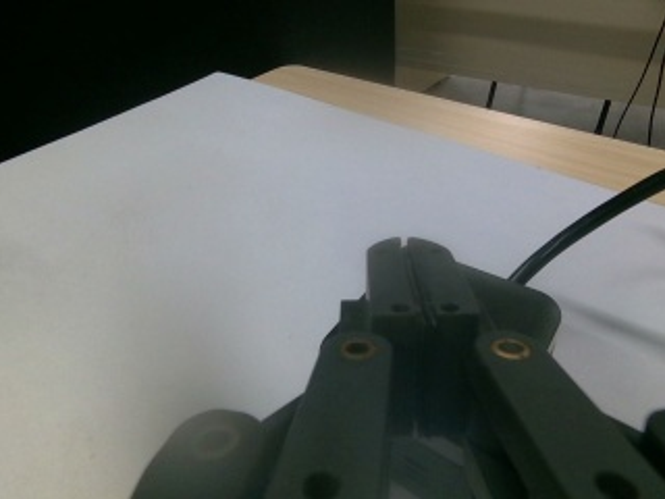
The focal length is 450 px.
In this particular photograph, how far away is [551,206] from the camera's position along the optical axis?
254mm

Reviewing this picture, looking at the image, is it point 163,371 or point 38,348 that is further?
point 38,348

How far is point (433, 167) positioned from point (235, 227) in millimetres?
137

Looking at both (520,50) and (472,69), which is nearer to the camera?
(520,50)

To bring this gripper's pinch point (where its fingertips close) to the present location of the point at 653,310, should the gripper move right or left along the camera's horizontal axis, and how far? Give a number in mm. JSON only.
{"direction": "right", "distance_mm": 127}

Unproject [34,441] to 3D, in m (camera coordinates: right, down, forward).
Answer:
(-0.125, 0.081, 0.198)

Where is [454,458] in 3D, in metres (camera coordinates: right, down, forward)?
(0.026, 0.045, 0.095)

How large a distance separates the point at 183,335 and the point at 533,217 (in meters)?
0.199

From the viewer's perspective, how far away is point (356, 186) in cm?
30.4

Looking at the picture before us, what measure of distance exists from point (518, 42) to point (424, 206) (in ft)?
4.079

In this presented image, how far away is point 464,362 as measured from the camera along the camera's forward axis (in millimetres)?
76

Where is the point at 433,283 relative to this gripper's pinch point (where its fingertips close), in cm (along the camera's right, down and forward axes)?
(0.3, 0.0, -2.2)

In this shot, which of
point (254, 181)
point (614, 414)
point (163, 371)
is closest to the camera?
point (614, 414)

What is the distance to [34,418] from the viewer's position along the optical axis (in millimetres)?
207

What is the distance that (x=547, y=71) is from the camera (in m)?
1.258

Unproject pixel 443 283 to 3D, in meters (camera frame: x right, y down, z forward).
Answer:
(0.022, 0.007, 0.090)

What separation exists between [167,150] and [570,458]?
397 mm

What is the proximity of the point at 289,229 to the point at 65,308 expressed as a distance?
0.131 meters

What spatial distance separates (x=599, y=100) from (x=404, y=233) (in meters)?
1.246

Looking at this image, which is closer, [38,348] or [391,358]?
[391,358]

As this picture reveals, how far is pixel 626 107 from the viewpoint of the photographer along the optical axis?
1165mm

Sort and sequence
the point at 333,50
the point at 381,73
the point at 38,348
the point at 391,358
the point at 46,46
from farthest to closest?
the point at 381,73, the point at 333,50, the point at 46,46, the point at 38,348, the point at 391,358

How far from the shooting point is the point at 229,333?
0.225m

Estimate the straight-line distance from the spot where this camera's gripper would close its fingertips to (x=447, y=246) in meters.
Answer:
0.141

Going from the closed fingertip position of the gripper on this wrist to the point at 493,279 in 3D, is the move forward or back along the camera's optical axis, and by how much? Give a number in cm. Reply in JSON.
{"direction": "forward", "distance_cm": 3.6}

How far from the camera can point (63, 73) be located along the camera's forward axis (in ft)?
2.122

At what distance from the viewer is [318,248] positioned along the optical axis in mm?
262
